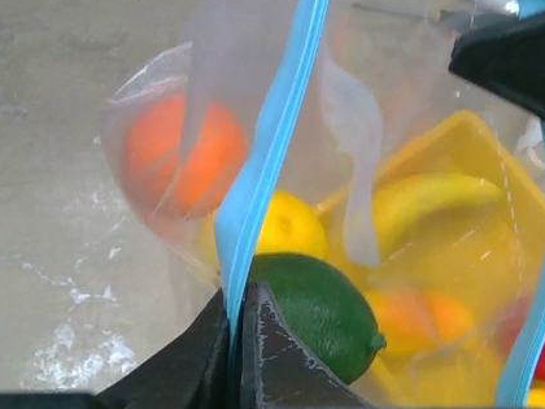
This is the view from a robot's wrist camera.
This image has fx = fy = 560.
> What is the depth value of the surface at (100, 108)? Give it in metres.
0.561 metres
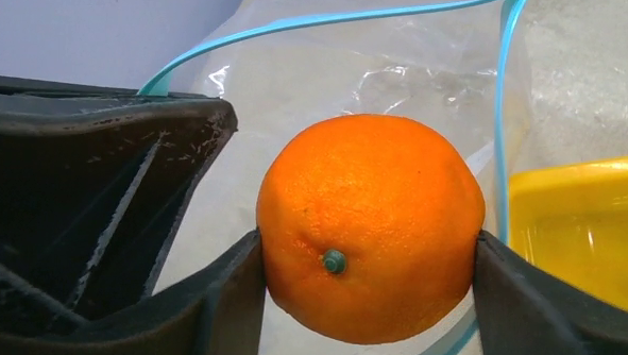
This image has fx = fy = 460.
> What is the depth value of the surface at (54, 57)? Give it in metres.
0.449 metres
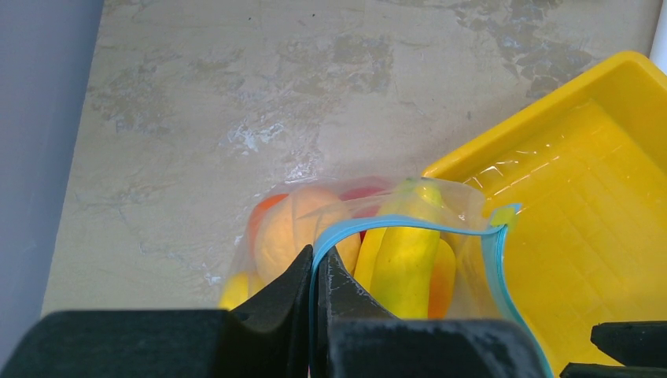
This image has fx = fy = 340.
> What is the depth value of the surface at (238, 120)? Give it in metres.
0.402 metres
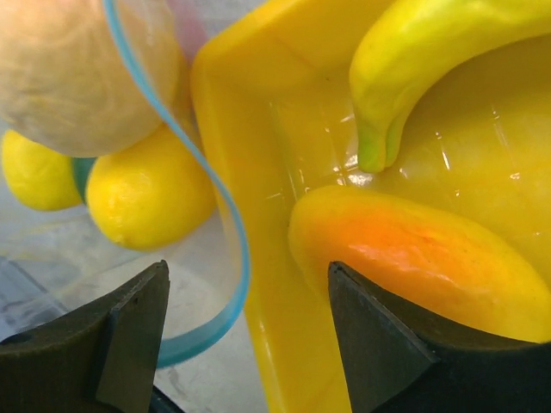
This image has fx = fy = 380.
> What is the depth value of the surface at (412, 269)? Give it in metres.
0.147 metres
